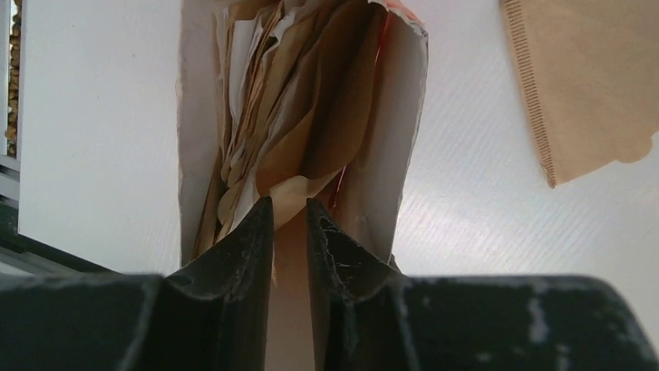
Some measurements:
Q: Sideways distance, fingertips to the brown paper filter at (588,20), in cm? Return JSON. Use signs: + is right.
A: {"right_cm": 14.6}
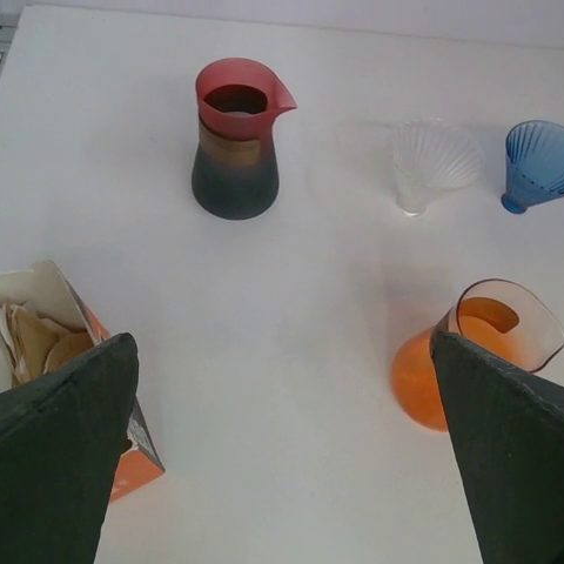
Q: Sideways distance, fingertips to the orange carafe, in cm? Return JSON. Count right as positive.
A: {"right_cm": 15.9}
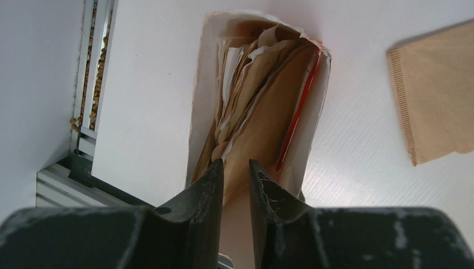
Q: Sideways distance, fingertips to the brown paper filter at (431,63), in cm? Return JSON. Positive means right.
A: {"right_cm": 16.1}
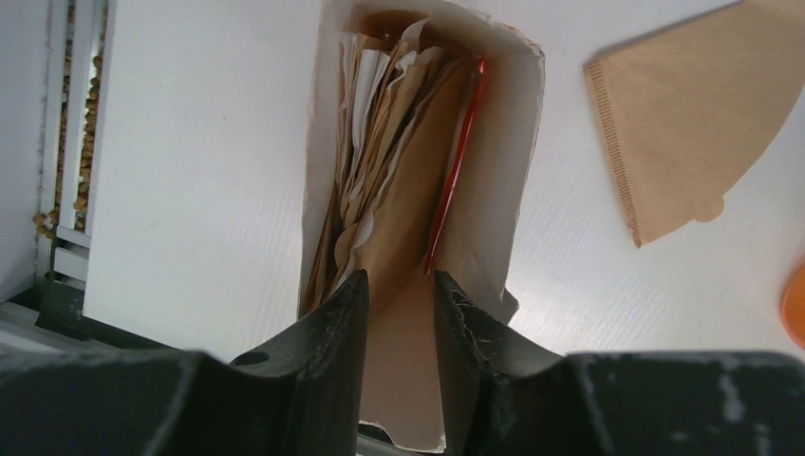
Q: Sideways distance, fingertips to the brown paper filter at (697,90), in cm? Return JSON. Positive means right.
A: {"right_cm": 15.7}
